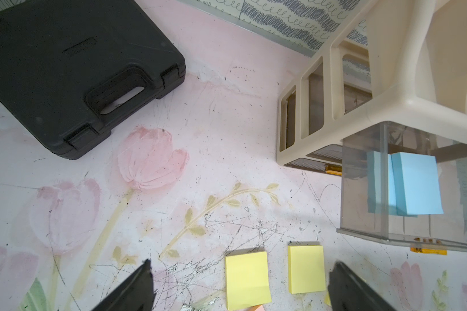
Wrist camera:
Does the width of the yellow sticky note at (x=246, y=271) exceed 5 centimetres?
Yep.
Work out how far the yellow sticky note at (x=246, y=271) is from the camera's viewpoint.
33.5 centimetres.
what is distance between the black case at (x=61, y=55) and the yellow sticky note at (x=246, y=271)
41.1 centimetres.
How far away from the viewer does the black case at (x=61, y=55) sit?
26.4 centimetres.
